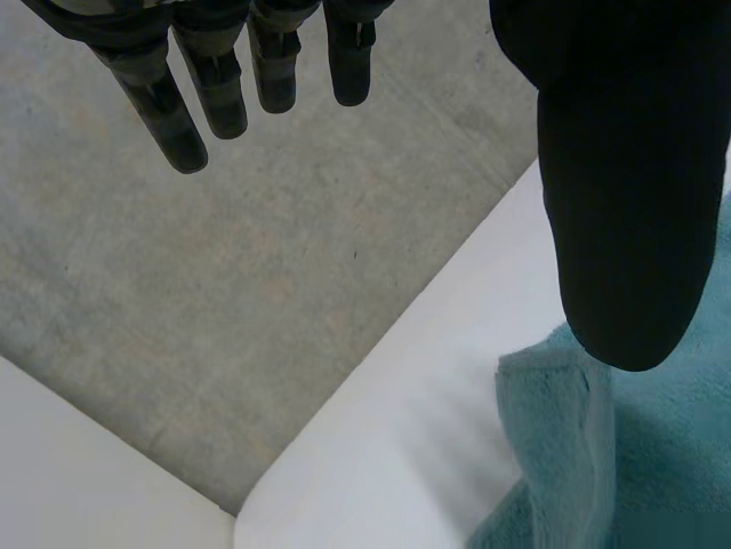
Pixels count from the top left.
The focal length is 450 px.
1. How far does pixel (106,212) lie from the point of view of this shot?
about 52.0 cm
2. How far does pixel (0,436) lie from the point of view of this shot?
about 40.7 cm
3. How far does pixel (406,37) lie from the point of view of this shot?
about 57.1 cm
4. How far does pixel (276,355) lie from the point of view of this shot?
about 57.7 cm
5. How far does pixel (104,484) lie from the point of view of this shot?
about 45.1 cm
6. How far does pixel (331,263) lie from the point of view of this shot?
about 57.9 cm
